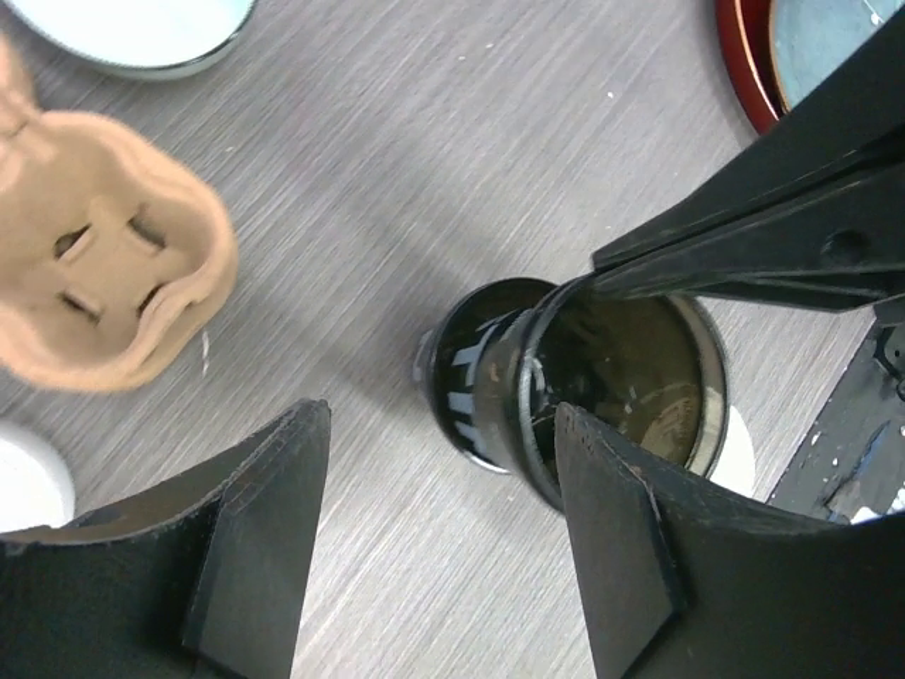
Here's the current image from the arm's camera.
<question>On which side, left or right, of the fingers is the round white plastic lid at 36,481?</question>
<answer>left</answer>
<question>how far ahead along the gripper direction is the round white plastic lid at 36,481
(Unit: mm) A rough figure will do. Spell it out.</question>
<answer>thirty-six millimetres</answer>
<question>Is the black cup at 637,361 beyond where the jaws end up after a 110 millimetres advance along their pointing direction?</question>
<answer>nope</answer>
